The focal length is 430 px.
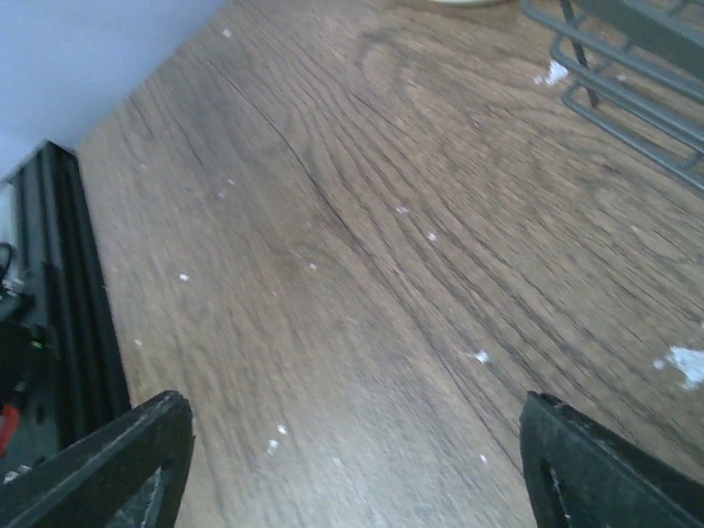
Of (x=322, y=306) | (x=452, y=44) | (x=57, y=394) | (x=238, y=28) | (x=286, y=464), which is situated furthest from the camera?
(x=238, y=28)

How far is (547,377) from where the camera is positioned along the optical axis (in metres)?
0.180

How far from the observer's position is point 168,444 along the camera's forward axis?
0.284ft

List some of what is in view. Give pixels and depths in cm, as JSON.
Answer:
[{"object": "black frame rail", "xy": [61, 275], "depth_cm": 37.4}]

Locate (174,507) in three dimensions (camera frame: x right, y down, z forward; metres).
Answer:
(-0.037, 0.051, 0.089)

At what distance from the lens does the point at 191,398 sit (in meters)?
0.260

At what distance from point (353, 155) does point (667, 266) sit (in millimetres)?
180

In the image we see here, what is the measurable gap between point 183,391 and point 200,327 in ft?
0.134

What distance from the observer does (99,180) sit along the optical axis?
0.415 m

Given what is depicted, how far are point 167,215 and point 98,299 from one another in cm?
9.1

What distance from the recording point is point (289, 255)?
0.269m

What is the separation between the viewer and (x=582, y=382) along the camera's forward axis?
6.83 inches

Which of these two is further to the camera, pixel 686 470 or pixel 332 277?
pixel 332 277

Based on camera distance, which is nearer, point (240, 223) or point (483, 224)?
point (483, 224)

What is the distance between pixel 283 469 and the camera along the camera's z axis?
0.709ft

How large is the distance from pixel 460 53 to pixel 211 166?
20.3 centimetres

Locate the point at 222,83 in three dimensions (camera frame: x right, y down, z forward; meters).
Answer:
(-0.115, -0.163, 0.386)

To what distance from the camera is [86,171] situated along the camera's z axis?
43.6 centimetres
